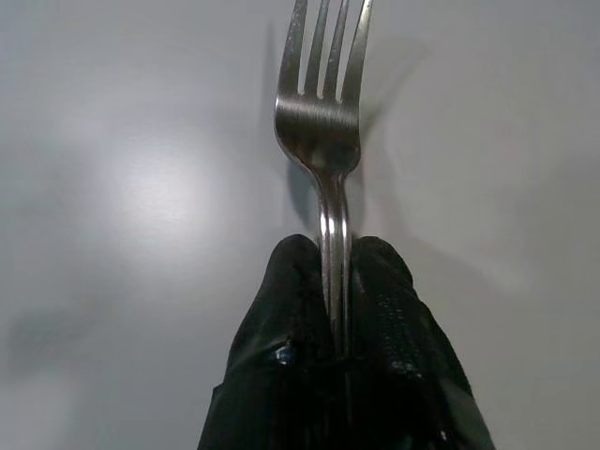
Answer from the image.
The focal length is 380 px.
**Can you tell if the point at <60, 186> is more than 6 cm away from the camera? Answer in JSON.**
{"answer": true}

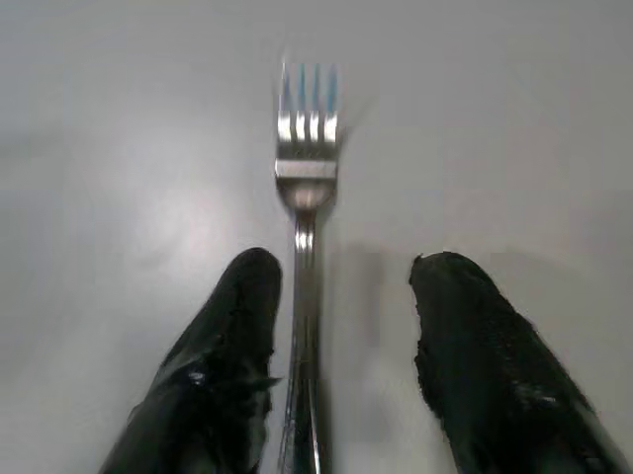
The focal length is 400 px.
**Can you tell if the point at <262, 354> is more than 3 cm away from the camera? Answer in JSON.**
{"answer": true}

